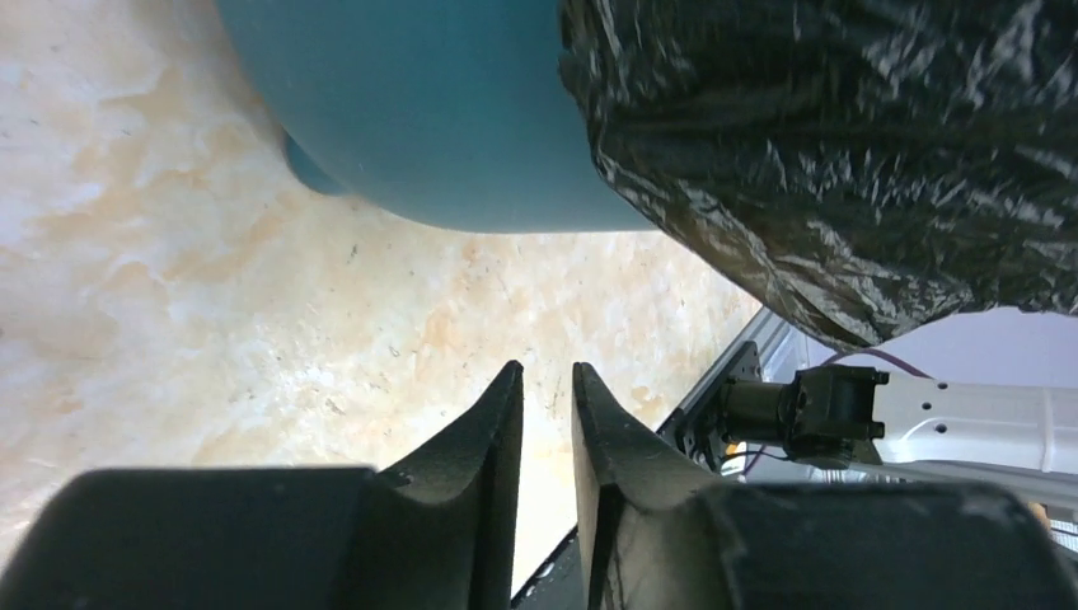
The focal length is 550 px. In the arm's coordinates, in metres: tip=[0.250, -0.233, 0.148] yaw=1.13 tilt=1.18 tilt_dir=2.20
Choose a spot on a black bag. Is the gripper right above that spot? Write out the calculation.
Black bag: at (739, 113)
Going straight down, the gripper lands at: (309, 364)
Error right in the image ≈ -0.023 m, ignoring height (the point only appears right of the landing spot because of the viewpoint)
Error up in the image ≈ 0.049 m
Image right, in the arm's axes = (cos(yaw), sin(yaw)) = (cos(1.13), sin(1.13)) = (0.427, 0.904)
Image up, in the arm's axes = (-sin(yaw), cos(yaw)) = (-0.904, 0.427)
Move = error right × image right + error up × image up = -0.023 × (0.427, 0.904) + 0.049 × (-0.904, 0.427) = (-0.054, 0.000) m
Target = tip + move = (0.250, -0.233) + (-0.054, 0.000) = (0.196, -0.233) m
Length of the move = √((-0.054)² + 0.000²) = 0.054 m
Lined up (within 0.02 m)? 0.054 ≥ 0.02, so no
